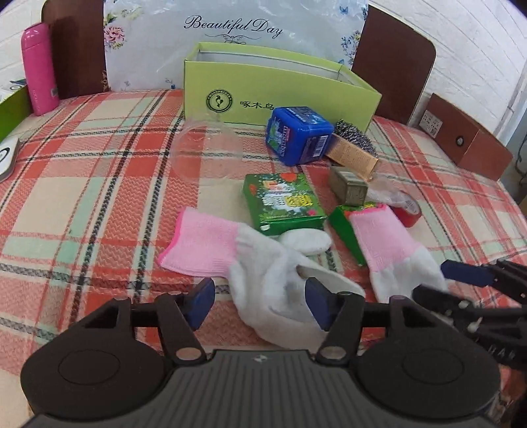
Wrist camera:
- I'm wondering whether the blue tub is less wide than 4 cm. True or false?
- false
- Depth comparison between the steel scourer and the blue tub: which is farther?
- the steel scourer
